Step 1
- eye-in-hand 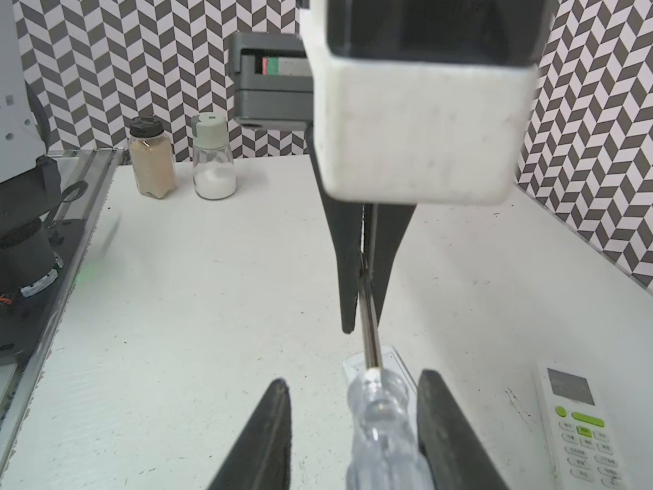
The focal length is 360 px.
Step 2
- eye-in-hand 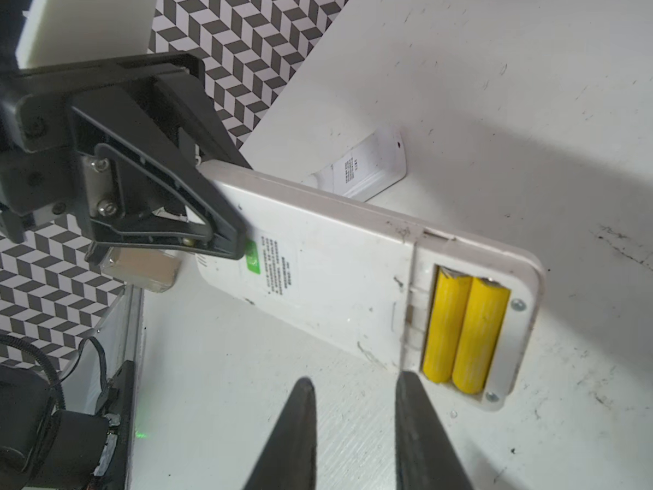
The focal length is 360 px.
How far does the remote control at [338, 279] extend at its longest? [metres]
Roughly 0.100 m.
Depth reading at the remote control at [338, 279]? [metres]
I'd estimate 0.125 m.
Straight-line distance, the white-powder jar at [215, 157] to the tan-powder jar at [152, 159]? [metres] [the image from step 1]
Somewhere around 0.090 m.
